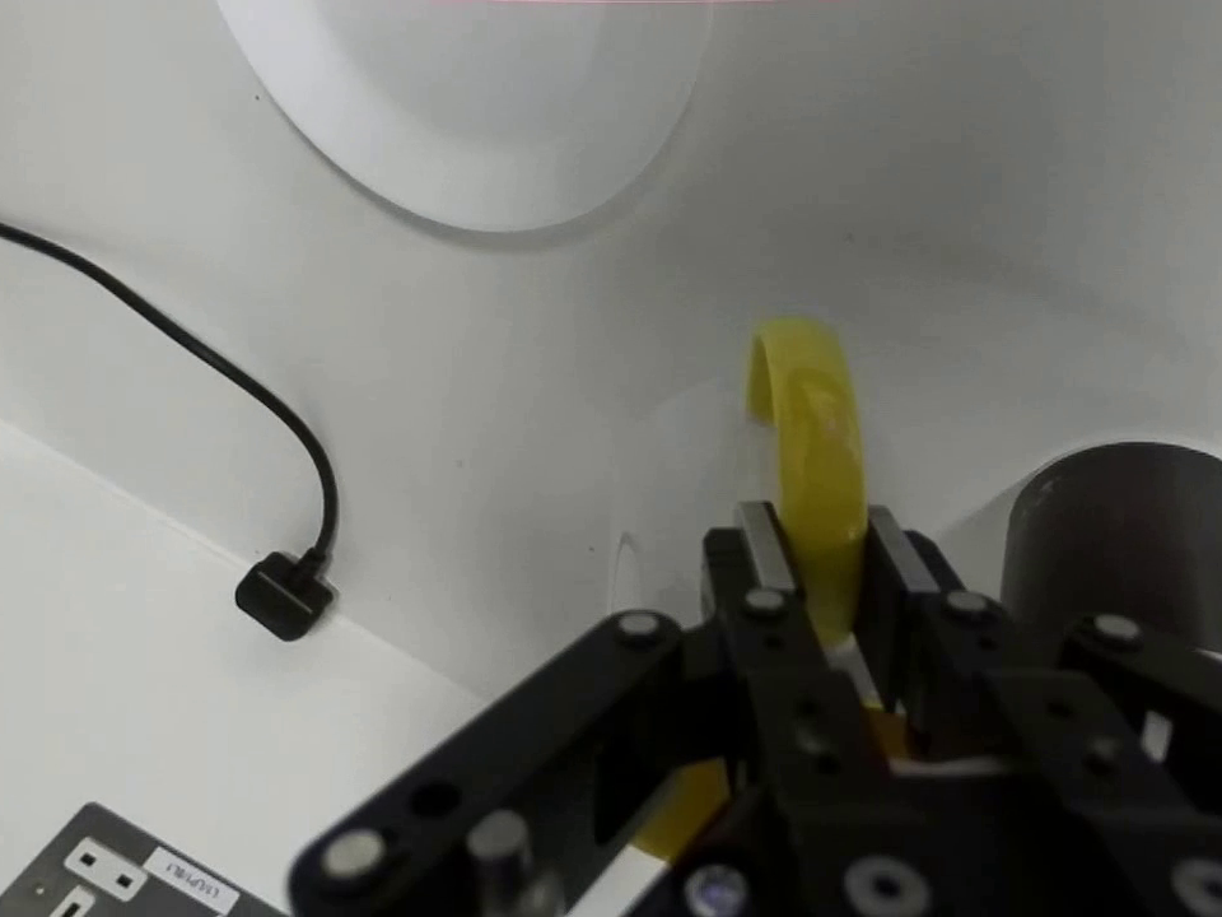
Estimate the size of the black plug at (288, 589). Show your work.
Physical span ≈ 5.6 cm
Endpoints: (261, 624), (316, 553)
Span in the image = √((316 − 261)² + (624 − 553)²) = 90 px
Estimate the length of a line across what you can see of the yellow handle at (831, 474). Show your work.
Physical span ≈ 1.5 cm
Endpoints: (781, 487), (862, 467)
Span in the image = √((862 − 781)² + (487 − 467)²) = 83 px
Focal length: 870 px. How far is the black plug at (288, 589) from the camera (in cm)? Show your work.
Distance from the camera = focal length × physical span ÷ span in the image = 870 × 5.6 ÷ 90 = 54.1 cm
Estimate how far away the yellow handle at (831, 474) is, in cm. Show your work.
Distance from the camera = focal length × physical span ÷ span in the image = 870 × 1.5 ÷ 83 = 15.7 cm
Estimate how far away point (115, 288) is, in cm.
44.6
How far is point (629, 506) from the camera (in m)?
0.424
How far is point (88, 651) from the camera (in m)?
0.523
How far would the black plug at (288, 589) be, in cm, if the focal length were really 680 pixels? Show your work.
Distance from the camera = focal length × physical span ÷ span in the image = 680 × 5.6 ÷ 90 = 42.3 cm
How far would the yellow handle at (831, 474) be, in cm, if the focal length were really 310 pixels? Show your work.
Distance from the camera = focal length × physical span ÷ span in the image = 310 × 1.5 ÷ 83 = 5.6 cm
